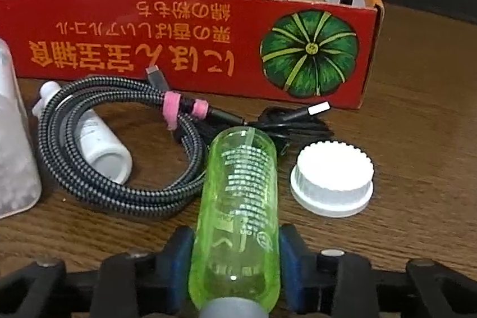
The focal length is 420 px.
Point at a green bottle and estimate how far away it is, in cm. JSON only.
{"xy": [233, 281], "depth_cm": 11.2}
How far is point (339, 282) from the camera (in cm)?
8.3
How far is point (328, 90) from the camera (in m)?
0.27
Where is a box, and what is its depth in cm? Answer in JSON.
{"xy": [73, 10], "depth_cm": 25.8}
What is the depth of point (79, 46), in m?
0.28
